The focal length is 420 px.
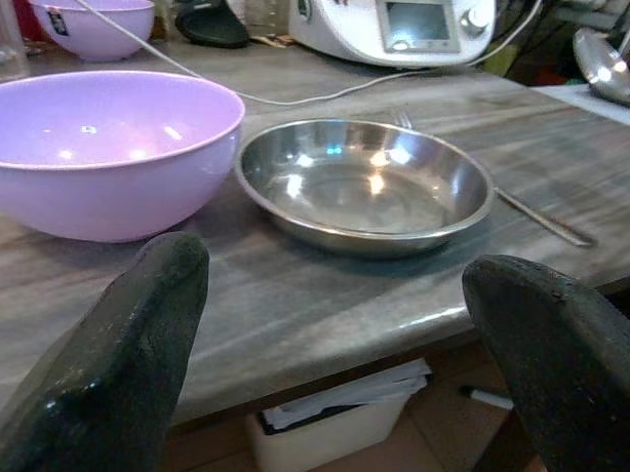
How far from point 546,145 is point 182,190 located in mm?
360

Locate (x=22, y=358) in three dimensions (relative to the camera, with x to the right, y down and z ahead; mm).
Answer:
(-118, 49, 167)

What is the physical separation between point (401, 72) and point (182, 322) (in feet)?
1.929

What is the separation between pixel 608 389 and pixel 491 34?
2.187 feet

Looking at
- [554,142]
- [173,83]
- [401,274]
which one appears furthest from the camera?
[554,142]

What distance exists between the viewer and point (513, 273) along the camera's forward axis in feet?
0.284

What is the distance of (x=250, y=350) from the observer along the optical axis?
179mm

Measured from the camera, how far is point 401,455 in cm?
88.0

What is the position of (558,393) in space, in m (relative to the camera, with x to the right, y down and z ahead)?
(0.041, 0.027, 0.070)

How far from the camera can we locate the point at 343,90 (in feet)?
1.641

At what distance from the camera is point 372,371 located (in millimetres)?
194

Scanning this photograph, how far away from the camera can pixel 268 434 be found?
26.79 inches

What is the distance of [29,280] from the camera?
0.203 m

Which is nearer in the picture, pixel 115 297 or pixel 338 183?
pixel 115 297

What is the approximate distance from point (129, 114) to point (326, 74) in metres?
0.348

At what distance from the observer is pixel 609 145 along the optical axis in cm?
41.5

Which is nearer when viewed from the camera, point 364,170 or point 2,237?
point 2,237

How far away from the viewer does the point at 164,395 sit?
0.073 m

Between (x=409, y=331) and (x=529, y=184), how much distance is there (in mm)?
199

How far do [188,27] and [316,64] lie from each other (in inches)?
8.07

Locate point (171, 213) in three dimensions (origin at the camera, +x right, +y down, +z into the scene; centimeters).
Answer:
(-6.9, -1.1, 20.0)

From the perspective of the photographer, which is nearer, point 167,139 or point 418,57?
point 167,139

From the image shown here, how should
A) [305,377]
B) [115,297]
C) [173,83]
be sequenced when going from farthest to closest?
[173,83] → [305,377] → [115,297]
